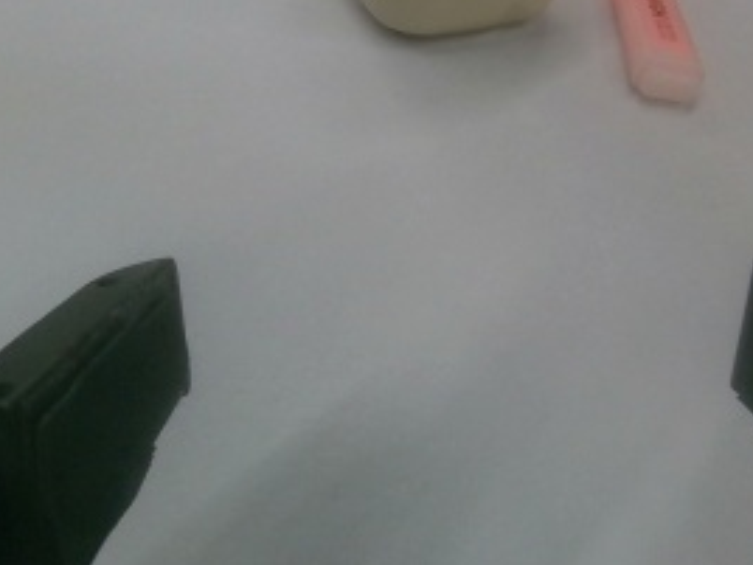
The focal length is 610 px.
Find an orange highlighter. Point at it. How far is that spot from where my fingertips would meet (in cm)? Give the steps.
Where the fingertips would meet: pixel (451, 285), depth: about 11.4 cm
Orange highlighter: pixel (664, 71), depth: about 22.1 cm
Ahead = object depth - fingertip depth = 22.1 - 11.4 = 10.7 cm
Right of the fingertips: about 8.6 cm
Down from the fingertips: about -7.0 cm
Straight-line distance = sqrt(ahead^2 + right^2 + down^2) = sqrt(10.7^2 + 8.6^2 + (-7.0)^2) = 15.4 cm
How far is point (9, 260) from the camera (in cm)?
15.9
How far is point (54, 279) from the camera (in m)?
0.156
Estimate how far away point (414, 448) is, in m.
0.138
